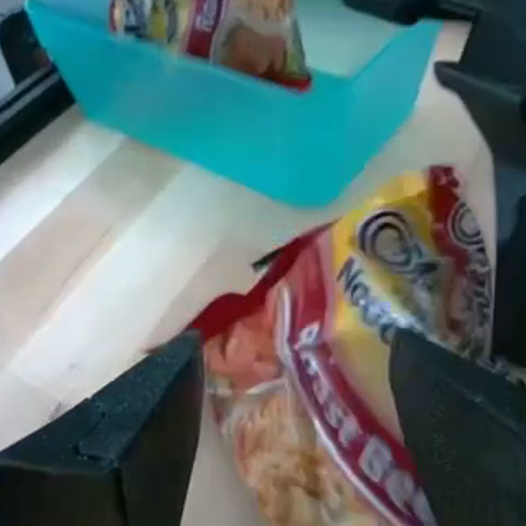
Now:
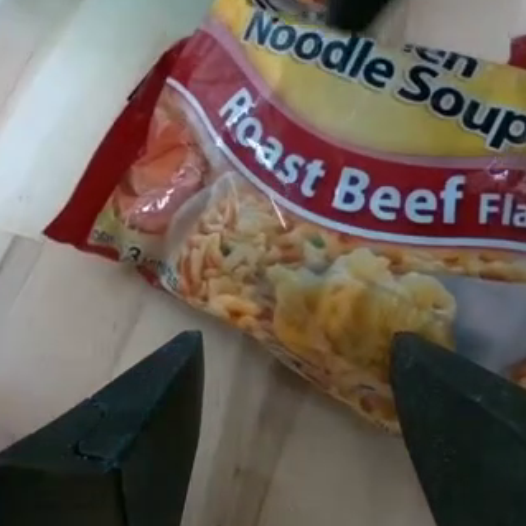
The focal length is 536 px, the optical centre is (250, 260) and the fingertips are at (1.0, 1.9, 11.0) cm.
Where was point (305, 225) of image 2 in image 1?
[333, 467]
